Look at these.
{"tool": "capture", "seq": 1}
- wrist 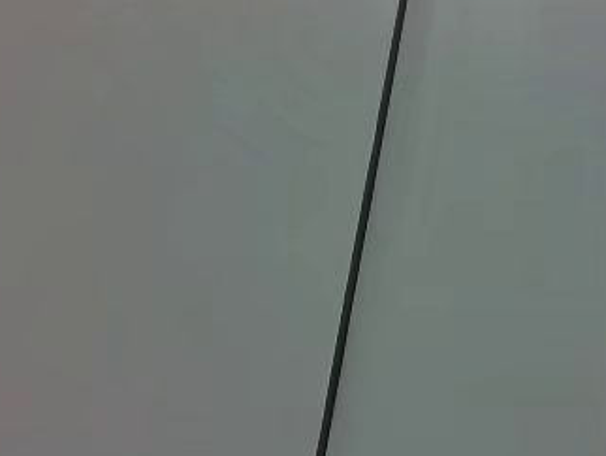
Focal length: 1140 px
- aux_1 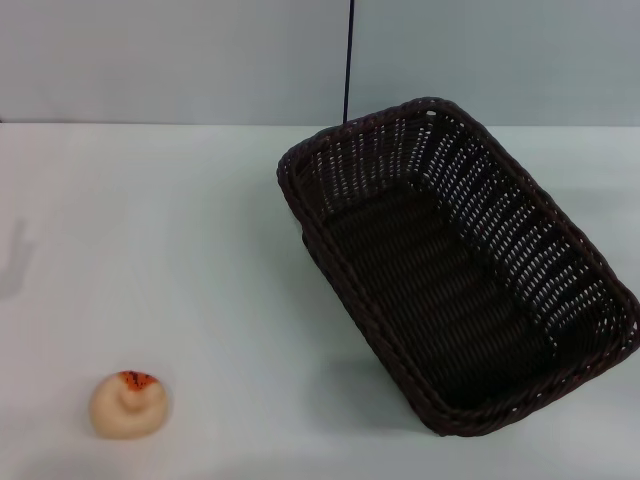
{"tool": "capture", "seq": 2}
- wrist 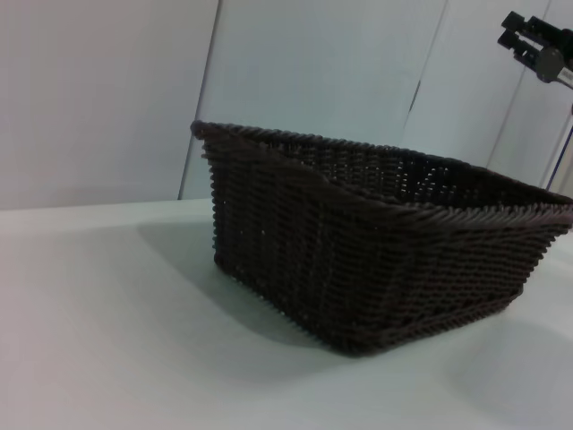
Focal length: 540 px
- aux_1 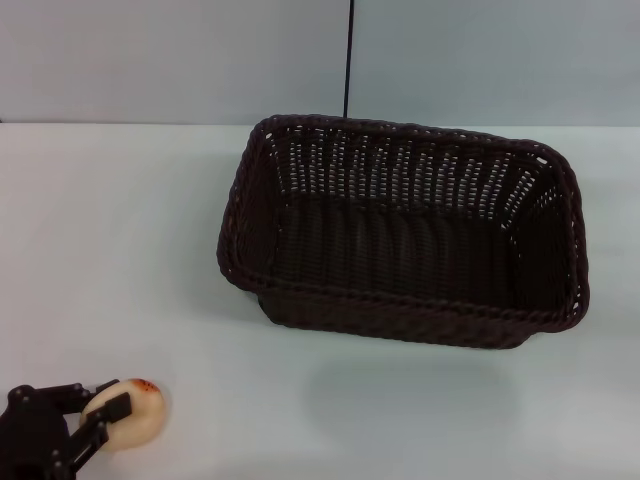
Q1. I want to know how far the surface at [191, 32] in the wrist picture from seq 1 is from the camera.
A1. About 49.6 centimetres

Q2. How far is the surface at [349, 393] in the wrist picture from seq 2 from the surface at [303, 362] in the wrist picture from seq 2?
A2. About 3.5 centimetres

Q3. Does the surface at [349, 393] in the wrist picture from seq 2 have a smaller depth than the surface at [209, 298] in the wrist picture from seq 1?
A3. Yes

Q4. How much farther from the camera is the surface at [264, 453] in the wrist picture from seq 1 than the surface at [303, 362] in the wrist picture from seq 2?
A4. 10.6 centimetres

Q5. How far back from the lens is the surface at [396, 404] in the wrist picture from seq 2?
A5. About 32.3 centimetres

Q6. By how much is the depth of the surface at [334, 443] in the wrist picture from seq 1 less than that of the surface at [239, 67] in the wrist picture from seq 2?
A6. 8.4 centimetres

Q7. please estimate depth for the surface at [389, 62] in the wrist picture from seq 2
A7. About 72.4 centimetres

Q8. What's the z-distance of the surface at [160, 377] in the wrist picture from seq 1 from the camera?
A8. About 43.3 centimetres

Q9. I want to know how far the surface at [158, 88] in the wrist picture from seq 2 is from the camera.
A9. About 49.4 centimetres

